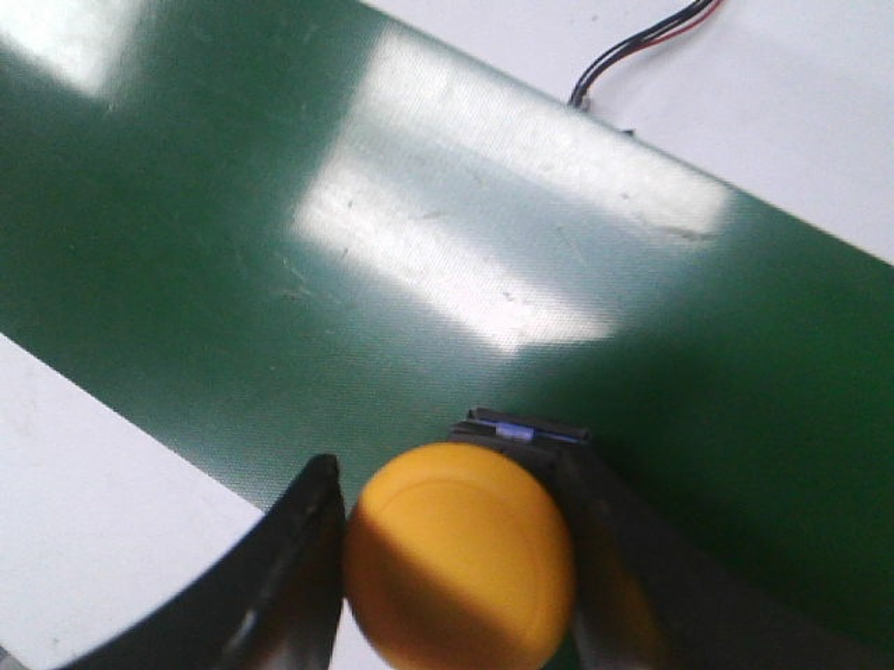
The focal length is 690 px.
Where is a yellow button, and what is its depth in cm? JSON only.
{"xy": [461, 561], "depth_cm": 9.6}
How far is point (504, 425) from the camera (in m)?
0.125
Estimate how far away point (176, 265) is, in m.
0.219
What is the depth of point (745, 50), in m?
0.257
